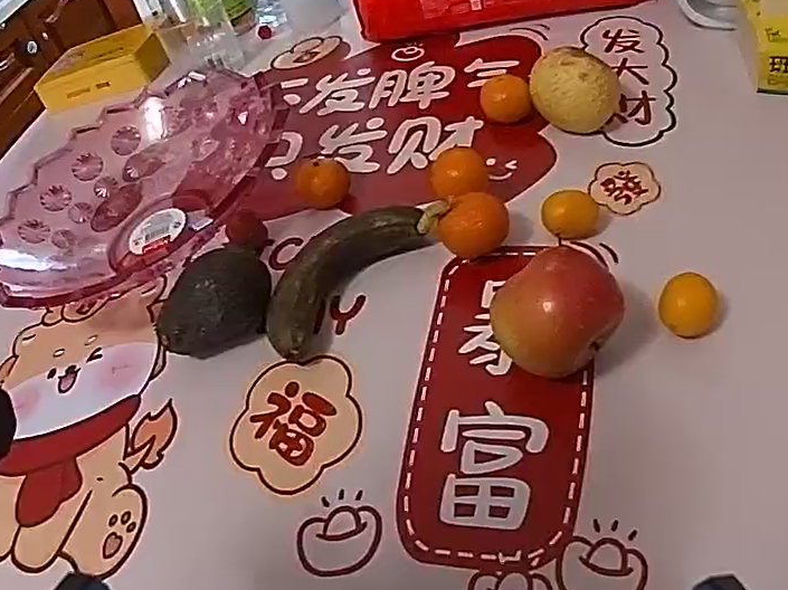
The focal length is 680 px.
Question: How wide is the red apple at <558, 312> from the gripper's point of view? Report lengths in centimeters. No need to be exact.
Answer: 7 cm

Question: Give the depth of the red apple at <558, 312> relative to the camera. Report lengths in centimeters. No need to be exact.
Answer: 32 cm

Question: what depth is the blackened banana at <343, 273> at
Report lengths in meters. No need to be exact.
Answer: 0.44 m

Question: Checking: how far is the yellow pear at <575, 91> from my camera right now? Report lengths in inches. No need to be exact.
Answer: 17 in

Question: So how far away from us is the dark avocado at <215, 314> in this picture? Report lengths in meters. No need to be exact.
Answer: 0.41 m

